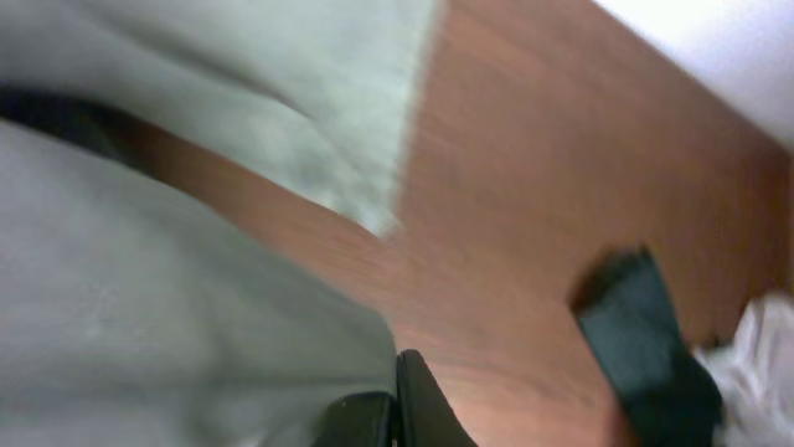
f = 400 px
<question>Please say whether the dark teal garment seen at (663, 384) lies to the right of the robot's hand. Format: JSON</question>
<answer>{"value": true}</answer>
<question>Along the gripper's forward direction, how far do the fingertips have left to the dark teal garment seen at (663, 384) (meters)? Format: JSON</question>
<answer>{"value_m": 0.211}</answer>
